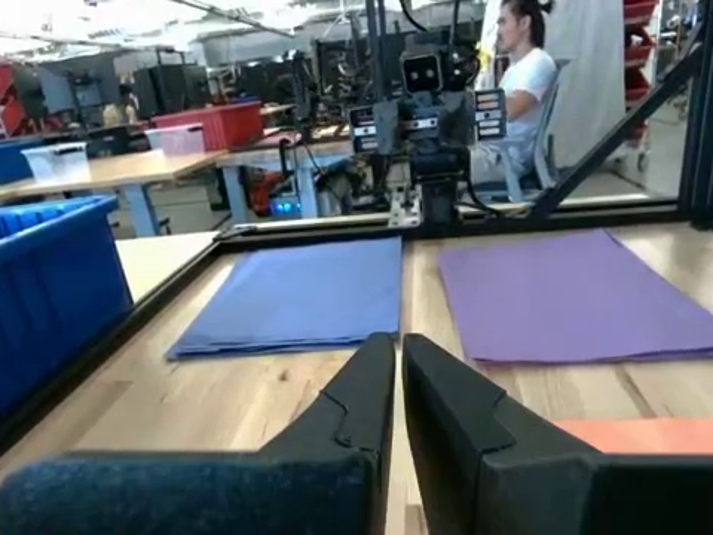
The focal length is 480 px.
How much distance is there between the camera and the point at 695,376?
0.366 m

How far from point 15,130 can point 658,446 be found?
4839 mm

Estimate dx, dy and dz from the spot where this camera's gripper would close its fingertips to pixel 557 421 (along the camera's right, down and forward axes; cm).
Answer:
(13.4, 9.0, 23.3)

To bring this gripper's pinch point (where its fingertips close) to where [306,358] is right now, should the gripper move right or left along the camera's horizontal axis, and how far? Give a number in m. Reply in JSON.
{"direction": "left", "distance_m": 0.058}

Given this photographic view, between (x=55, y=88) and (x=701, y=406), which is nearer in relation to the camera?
(x=701, y=406)

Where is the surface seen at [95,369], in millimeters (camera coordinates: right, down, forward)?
(-272, 106, 496)

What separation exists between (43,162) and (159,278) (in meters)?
1.879

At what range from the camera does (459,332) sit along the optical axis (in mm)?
474

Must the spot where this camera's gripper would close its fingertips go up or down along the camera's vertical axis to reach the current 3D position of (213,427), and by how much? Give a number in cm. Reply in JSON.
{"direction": "down", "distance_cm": 10.9}

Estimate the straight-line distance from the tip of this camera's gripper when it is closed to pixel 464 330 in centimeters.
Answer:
38.1

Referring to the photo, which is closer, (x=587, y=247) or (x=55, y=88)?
(x=587, y=247)

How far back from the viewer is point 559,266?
1.940 ft

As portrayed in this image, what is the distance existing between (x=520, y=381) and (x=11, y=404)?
458 millimetres

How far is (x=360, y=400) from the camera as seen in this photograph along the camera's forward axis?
2.83 inches

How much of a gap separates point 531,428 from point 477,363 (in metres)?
0.373

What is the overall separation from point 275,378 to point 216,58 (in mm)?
4242

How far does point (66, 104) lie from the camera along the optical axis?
403.0 cm

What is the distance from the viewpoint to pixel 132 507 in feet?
0.117

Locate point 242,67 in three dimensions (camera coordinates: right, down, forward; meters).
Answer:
(-0.952, -1.672, 4.025)

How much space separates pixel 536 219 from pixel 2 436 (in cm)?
69.4

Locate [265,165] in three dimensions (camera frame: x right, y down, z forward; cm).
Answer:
(-43.2, -48.1, 227.8)

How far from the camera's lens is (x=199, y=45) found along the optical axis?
13.247 feet

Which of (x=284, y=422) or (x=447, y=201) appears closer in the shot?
(x=284, y=422)

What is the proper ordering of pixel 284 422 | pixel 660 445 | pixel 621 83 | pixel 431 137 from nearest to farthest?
pixel 660 445
pixel 284 422
pixel 431 137
pixel 621 83

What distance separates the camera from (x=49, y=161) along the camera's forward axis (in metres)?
2.143

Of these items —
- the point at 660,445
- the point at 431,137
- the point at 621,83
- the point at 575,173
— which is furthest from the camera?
the point at 621,83

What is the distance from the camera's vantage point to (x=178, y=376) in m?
0.464
